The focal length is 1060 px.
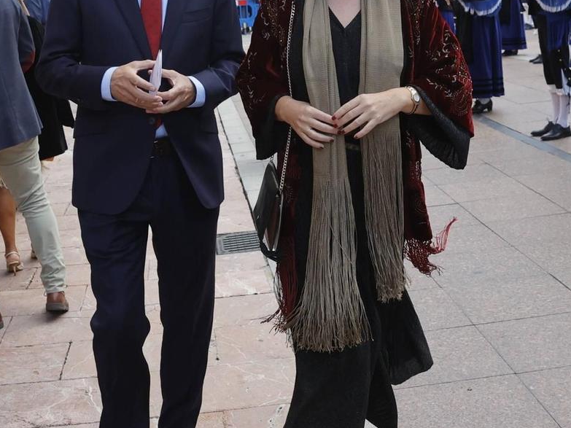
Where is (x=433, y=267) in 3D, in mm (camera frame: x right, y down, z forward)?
(455, 163, 3297)

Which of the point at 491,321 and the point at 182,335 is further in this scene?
the point at 491,321

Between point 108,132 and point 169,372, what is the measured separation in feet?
2.76

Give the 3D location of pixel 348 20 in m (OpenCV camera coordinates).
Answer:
(0.18, -0.57, 3.06)

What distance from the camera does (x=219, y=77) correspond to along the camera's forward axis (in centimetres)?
333

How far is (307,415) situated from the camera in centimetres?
310

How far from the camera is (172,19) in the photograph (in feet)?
10.9

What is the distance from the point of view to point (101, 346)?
3.39m

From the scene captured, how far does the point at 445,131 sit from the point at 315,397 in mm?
854

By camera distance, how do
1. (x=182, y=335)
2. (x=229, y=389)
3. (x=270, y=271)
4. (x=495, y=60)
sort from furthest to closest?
(x=495, y=60) → (x=270, y=271) → (x=229, y=389) → (x=182, y=335)

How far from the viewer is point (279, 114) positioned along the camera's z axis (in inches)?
120

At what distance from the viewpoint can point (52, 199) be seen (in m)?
8.89

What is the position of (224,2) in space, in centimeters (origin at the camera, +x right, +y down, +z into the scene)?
(-20, -69, 342)

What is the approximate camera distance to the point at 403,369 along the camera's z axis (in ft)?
10.8

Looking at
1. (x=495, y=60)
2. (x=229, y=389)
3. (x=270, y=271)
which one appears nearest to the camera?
(x=229, y=389)

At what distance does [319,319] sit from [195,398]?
782mm

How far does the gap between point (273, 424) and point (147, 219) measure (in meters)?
1.10

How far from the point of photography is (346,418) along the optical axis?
10.1ft

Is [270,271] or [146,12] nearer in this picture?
[146,12]

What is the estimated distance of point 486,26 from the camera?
12162 mm

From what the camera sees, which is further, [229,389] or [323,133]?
[229,389]

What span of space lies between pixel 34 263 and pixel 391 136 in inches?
168

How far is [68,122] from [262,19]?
3897mm
